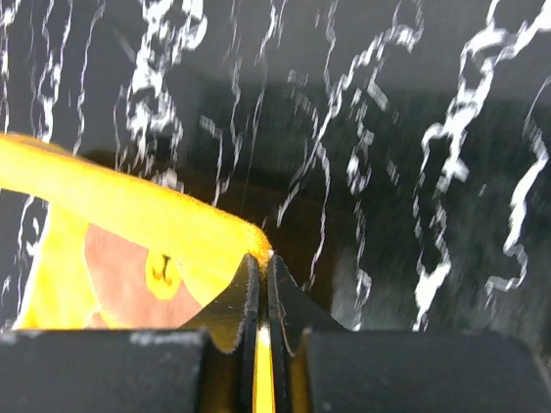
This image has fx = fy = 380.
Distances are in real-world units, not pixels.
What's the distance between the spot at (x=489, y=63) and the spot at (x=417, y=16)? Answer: 0.049 metres
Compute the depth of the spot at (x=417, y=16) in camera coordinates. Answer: 0.226 metres
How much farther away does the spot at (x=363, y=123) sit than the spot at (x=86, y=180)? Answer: 0.035 metres
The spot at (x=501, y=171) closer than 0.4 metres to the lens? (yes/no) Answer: yes
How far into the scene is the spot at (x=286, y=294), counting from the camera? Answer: 0.101 metres
